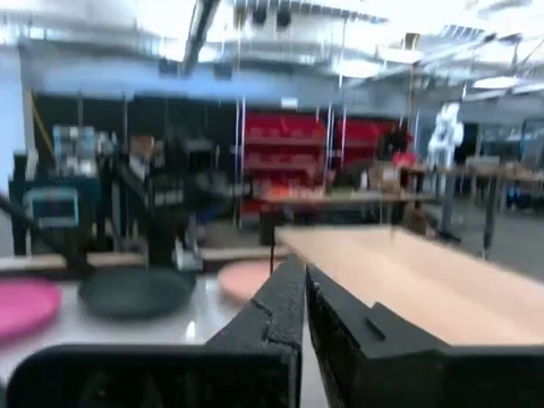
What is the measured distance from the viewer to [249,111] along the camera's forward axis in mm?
4078

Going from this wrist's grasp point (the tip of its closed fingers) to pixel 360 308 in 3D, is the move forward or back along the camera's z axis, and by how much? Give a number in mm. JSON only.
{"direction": "back", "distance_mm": 35}

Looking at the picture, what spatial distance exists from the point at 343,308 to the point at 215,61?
4883 mm

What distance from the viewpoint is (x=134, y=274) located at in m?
0.669

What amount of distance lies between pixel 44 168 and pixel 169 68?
2.394 m

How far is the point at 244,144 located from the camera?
4086 millimetres

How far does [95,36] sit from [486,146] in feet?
17.185

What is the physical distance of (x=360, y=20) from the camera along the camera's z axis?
14.088 ft

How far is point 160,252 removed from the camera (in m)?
0.723

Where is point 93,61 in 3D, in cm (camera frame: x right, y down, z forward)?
(-211.9, -168.8, 428.3)

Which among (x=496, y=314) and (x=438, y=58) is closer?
(x=496, y=314)

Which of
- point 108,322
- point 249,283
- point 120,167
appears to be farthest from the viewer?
point 120,167

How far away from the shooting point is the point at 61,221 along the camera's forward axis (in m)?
2.400

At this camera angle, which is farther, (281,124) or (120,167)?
(281,124)

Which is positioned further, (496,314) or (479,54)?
(479,54)

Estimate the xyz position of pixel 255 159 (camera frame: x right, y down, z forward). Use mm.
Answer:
(-188, -504, 4149)

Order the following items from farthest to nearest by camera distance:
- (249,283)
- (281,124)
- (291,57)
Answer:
1. (291,57)
2. (281,124)
3. (249,283)

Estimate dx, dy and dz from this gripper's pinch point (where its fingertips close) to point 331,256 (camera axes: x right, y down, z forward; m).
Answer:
(0.059, 0.040, 0.304)

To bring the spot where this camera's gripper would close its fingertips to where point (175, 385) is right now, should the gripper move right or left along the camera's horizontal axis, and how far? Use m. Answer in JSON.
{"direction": "left", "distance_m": 0.017}

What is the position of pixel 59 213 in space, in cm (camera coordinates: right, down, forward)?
(-141.0, 6.4, 238.5)

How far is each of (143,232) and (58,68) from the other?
4.468 m

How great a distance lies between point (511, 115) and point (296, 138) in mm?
3155

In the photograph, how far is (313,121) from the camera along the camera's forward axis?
13.874ft

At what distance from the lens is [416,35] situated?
4.540 metres

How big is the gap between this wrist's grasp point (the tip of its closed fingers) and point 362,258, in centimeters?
31.5

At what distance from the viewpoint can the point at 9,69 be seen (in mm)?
3924

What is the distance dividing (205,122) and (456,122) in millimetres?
2503
